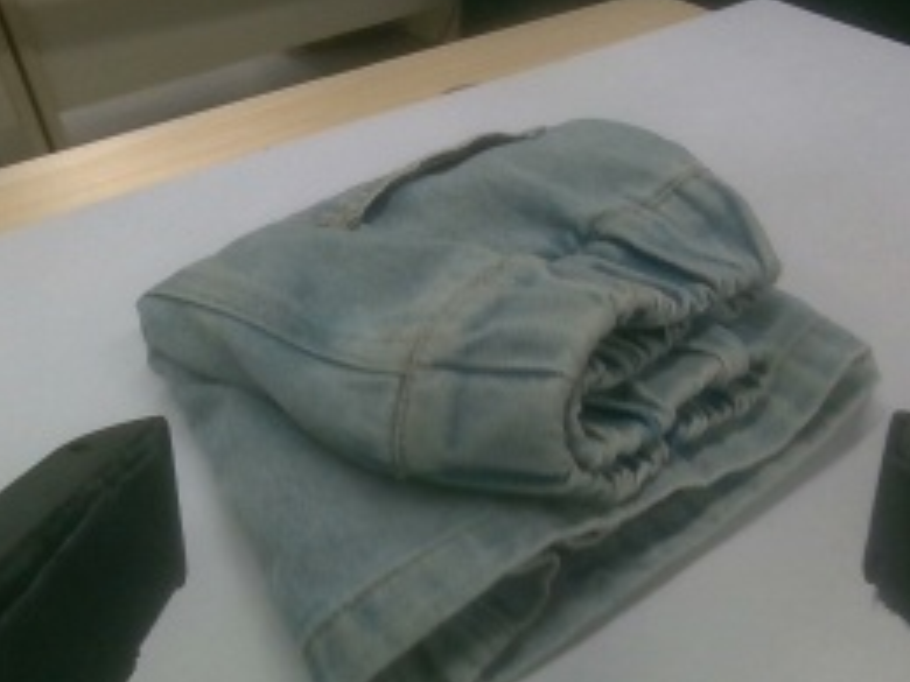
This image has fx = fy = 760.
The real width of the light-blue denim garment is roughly 175 millimetres.
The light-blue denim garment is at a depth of 174 millimetres.
